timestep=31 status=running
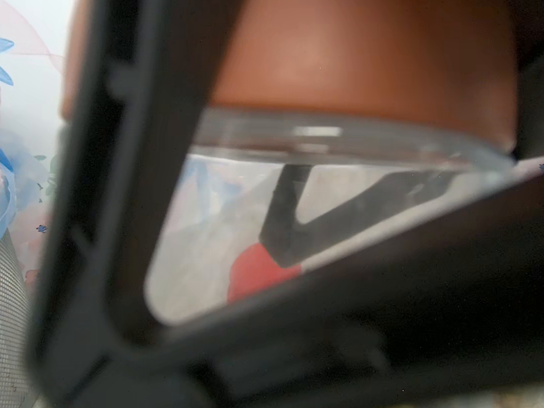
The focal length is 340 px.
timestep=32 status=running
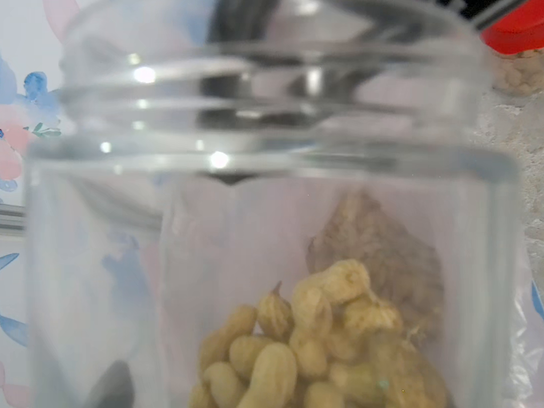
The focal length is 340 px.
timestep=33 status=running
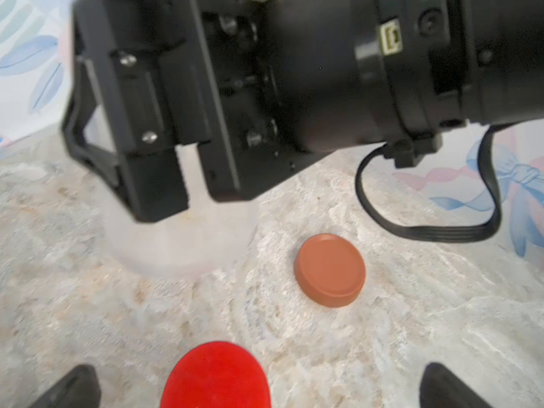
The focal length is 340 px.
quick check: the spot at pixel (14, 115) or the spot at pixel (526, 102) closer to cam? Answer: the spot at pixel (526, 102)
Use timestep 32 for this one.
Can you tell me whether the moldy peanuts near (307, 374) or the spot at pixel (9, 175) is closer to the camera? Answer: the moldy peanuts near (307, 374)
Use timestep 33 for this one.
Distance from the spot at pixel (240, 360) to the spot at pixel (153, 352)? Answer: 155 millimeters
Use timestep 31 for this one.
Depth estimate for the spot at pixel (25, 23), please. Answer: 389 millimeters
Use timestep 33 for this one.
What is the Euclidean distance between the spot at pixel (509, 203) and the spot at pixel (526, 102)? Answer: 491 millimeters
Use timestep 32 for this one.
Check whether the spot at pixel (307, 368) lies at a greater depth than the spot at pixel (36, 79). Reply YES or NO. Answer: NO
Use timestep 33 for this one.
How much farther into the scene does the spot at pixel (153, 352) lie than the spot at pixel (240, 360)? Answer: 115 millimeters
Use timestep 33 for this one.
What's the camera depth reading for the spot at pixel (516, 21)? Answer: 74 millimeters
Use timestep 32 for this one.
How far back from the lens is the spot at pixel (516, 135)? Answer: 374 millimeters
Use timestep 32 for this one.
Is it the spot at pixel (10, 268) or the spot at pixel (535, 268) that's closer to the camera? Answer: the spot at pixel (535, 268)
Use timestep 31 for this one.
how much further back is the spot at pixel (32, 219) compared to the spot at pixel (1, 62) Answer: 78 millimeters
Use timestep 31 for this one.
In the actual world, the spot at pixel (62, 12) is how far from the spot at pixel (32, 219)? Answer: 266 millimeters
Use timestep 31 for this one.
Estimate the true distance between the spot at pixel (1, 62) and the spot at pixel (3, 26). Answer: 39 millimeters
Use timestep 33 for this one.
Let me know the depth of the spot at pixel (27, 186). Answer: 418 millimeters
